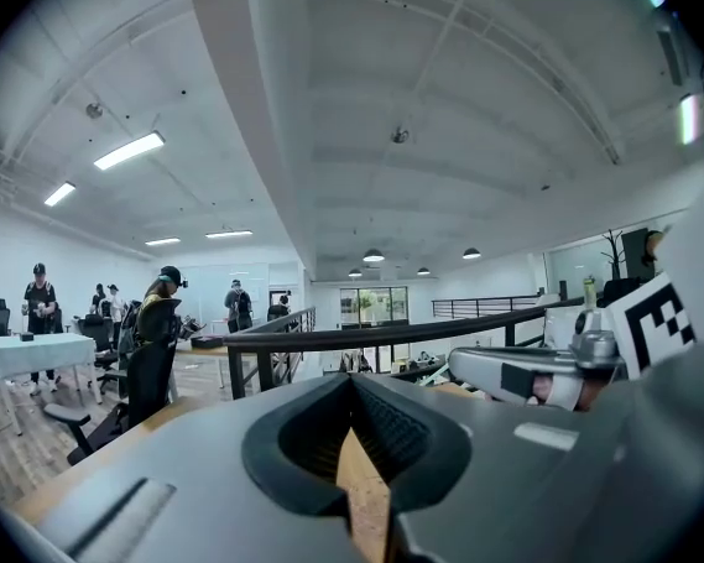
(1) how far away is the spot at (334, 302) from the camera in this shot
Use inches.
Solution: About 285 in.
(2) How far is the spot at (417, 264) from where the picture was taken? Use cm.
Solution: About 752 cm.
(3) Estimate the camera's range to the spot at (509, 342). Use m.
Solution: About 0.96 m.
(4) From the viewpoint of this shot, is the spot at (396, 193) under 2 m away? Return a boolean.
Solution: False
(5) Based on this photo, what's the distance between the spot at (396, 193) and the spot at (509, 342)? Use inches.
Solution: About 164 in.
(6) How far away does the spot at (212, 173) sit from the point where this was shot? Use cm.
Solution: About 296 cm.
